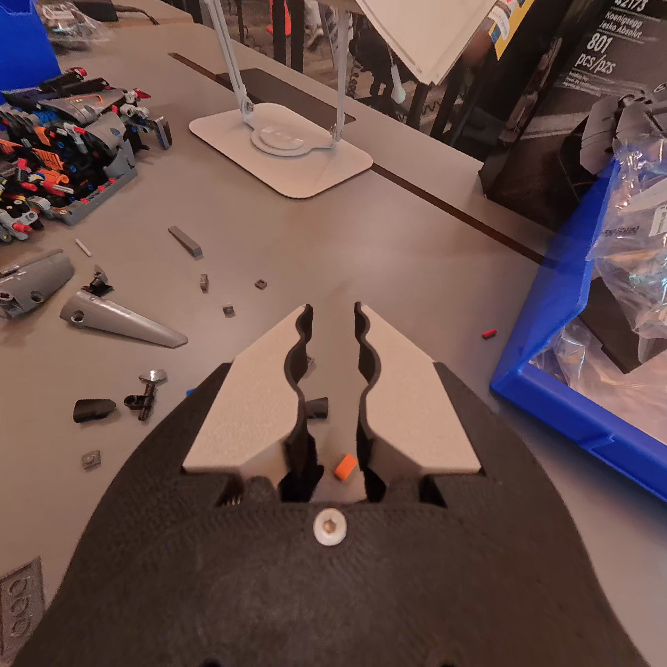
Q1. is the point at (78, 390) behind the table at (324, 234) depth-wise
(Y/N)
A1. N.

Q2. Camera-to-point at (617, 161) range? Answer in m. Just the number.
A2. 0.250

Q3. Which one is closer to the lens, the point at (313, 435) or the point at (149, 51), in this image?
A3. point at (313, 435)

Q4. Tell me how far into the scene the point at (293, 61) sits, measured from the camera. Answer in m. Just the number.
A4. 2.031

